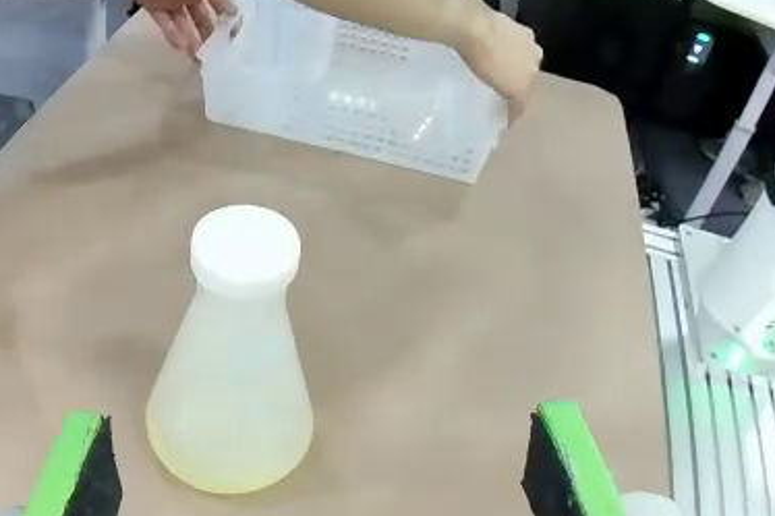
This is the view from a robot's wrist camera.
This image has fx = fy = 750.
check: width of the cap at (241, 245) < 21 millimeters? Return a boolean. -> false
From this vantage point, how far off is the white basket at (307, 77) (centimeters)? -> 65.6 centimeters from the camera.
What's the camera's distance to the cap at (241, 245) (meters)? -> I'd say 0.347 meters.
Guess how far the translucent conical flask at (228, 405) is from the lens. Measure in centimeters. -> Close to 38.6 centimeters.
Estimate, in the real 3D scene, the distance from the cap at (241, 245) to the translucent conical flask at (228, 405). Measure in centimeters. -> It comes to 9.6 centimeters.
